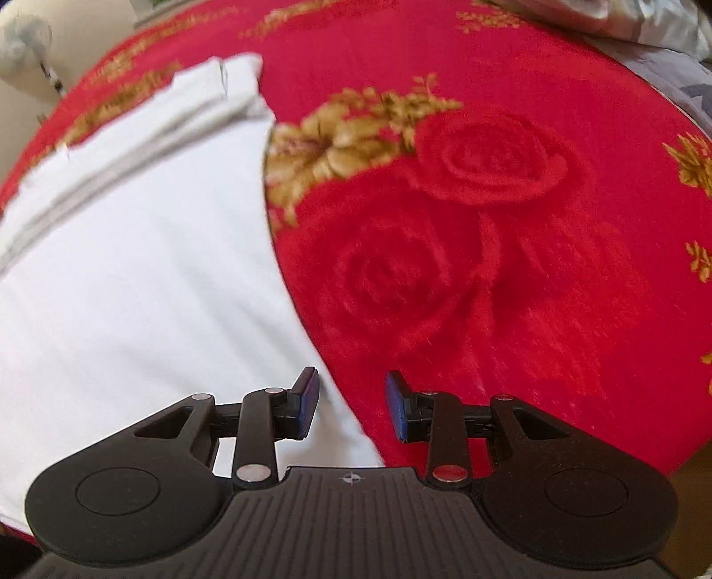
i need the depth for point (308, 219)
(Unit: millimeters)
about 225 millimeters
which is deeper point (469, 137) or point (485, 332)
point (469, 137)
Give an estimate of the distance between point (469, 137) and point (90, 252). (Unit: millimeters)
about 360 millimeters
